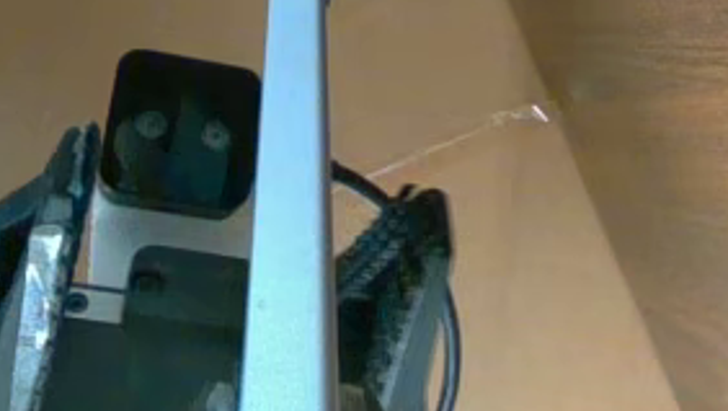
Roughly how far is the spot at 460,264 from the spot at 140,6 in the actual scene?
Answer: Around 42.9 cm, point to point.
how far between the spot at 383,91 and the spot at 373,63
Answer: Best guess: 3.1 cm.
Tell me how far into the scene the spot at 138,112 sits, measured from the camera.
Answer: Close to 22.6 cm.
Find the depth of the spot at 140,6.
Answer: Depth: 85.7 cm.
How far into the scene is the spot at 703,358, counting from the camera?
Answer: Maybe 75.7 cm.
